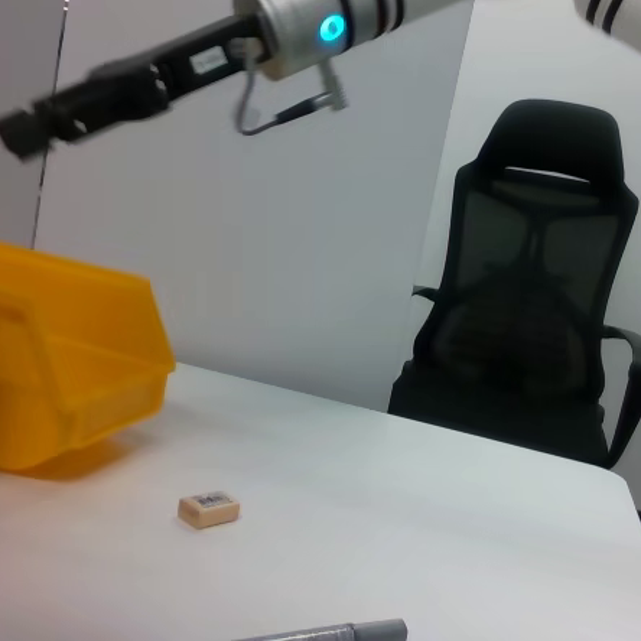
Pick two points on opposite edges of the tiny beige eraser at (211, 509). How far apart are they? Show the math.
Real size ≈ 3.7 cm
Edges: (180, 515), (239, 504)
Size in pixels = √((239 − 180)² + (515 − 504)²) = 60 px
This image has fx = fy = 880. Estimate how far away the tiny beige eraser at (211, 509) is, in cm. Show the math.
Depth = focal length × real size / size in pixels = 880 × 3.7 / 60 = 54.3 cm
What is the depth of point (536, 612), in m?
0.51
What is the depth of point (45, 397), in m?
0.53
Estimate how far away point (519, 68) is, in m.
2.39
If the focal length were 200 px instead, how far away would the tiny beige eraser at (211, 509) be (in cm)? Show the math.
Depth = focal length × real size / size in pixels = 200 × 3.7 / 60 = 12.3 cm
